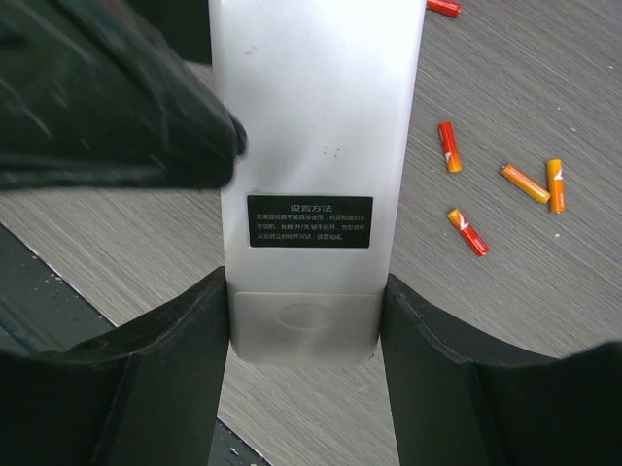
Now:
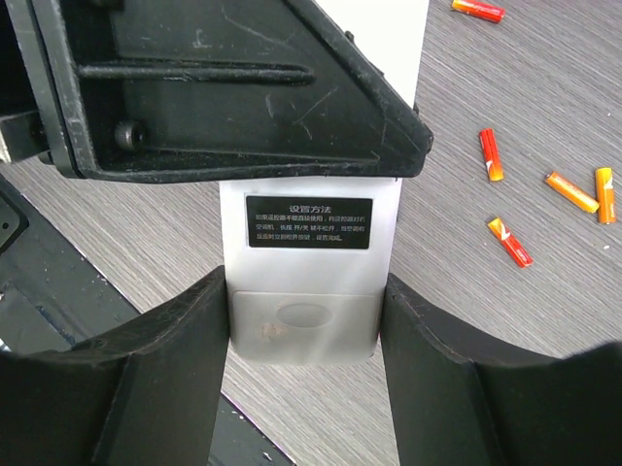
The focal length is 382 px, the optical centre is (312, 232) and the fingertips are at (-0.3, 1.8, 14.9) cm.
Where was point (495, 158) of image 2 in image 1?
[453, 150]
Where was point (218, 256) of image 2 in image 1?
[180, 252]
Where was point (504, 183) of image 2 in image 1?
[463, 174]
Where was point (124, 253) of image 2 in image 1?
[80, 251]
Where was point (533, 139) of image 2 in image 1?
[489, 131]
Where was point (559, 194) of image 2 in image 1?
[513, 185]
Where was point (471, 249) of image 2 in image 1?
[432, 239]
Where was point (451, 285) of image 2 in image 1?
[413, 275]
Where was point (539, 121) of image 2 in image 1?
[495, 115]
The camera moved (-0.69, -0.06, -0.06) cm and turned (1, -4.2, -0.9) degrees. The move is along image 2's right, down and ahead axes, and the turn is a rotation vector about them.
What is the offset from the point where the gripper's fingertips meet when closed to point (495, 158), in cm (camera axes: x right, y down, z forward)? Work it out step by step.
Match in image 1: (453, 150)
Lens distortion: small
Without the rotation = (453, 150) rotated by (-1, 4.2, 0.9) degrees = (486, 157)
Shift in x = 486 - 495 = -9 px, too small to triangulate
Depth by eye ≈ 29.8 cm
Right of the camera = (x - centre x) * depth / focal length = (495 - 312) * 29.8 / 382 = 14.3 cm
Down from the camera = (y - centre y) * depth / focal length = (158 - 232) * 29.8 / 382 = -5.8 cm
Offset = (right, down, depth) - fingertips = (14.3, -5.8, 29.8) - (-0.3, 1.8, 14.9) = (14.6, -7.6, 14.9) cm
Between the fingers? no
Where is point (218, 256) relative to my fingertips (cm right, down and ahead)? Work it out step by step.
Match in image 1: (180, 252)
Lens distortion: small
Without the rotation = (180, 252) rotated by (-1, 4.2, 0.9) degrees = (210, 256)
Shift in x = 210 - 218 = -8 px, too small to triangulate
Depth by eye ≈ 32.4 cm
Right of the camera = (x - centre x) * depth / focal length = (218 - 312) * 32.4 / 382 = -8.0 cm
Down from the camera = (y - centre y) * depth / focal length = (256 - 232) * 32.4 / 382 = 2.0 cm
Offset = (right, down, depth) - fingertips = (-8.0, 2.0, 32.4) - (-0.3, 1.8, 14.9) = (-7.7, 0.2, 17.5) cm
Between the fingers? no
